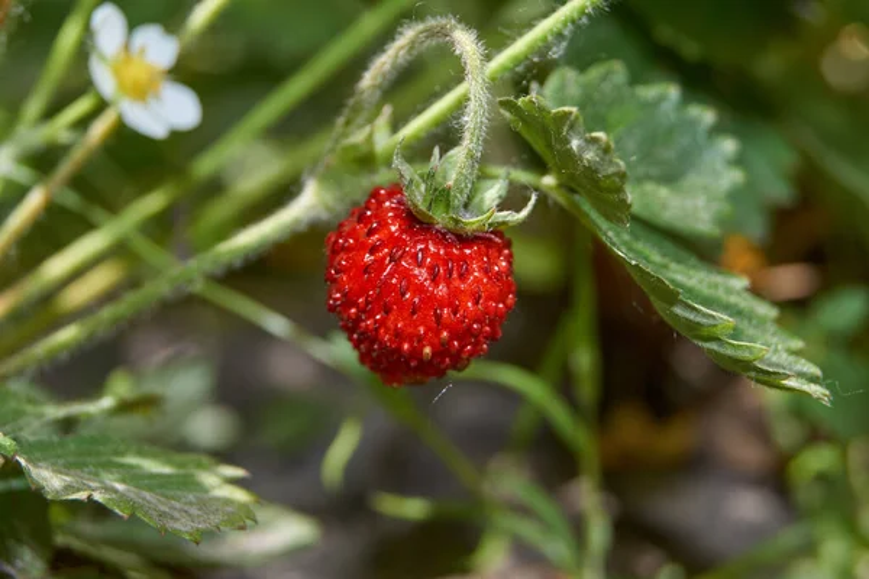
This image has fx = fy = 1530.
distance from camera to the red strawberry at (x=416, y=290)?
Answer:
10.7 centimetres
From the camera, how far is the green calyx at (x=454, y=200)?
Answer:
10.7 centimetres
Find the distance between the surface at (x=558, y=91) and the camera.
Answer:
12.0 centimetres
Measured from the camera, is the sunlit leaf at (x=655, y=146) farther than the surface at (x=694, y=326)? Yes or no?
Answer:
Yes
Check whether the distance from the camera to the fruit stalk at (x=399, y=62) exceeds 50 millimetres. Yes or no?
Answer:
Yes
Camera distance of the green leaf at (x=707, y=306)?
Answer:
11.3 centimetres
